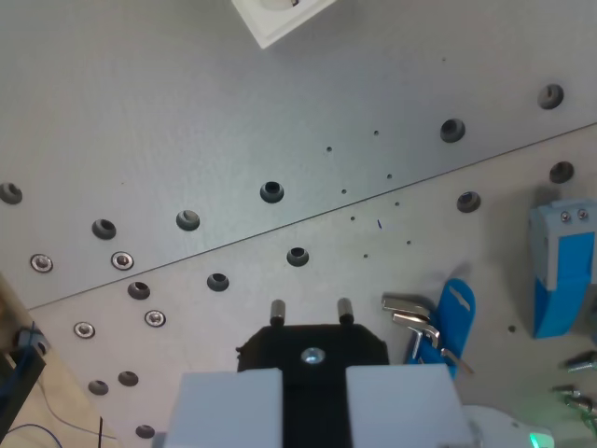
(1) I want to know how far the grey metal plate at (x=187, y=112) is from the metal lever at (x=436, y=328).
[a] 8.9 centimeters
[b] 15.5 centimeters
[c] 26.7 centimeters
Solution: c
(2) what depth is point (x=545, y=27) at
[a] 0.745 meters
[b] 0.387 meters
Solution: b
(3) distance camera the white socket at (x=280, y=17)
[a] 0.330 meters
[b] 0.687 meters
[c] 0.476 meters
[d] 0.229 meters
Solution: a
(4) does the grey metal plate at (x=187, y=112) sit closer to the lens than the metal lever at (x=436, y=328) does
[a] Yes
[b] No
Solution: a
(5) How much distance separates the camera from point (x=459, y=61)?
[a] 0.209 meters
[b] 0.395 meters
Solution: b
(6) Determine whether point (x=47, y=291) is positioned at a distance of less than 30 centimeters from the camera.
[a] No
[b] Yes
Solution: a
